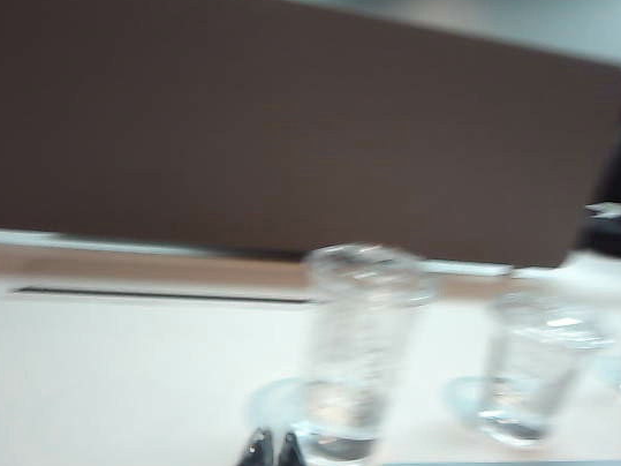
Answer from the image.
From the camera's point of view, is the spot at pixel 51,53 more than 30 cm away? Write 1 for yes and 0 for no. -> 1
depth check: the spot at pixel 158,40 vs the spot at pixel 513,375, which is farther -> the spot at pixel 158,40
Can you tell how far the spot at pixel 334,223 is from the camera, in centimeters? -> approx. 76.8 cm
